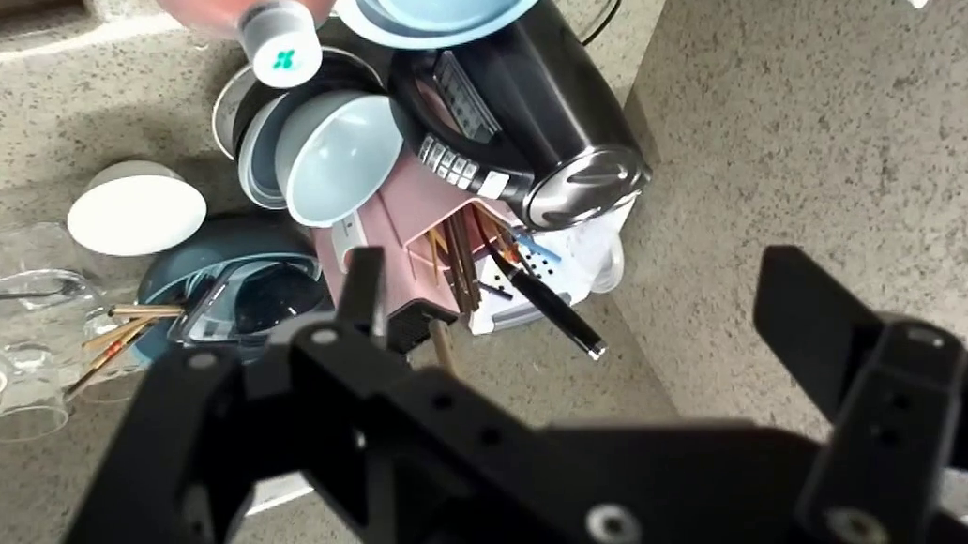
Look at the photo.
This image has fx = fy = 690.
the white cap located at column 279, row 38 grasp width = 3.0 centimeters
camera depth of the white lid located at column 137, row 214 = 69.5 centimeters
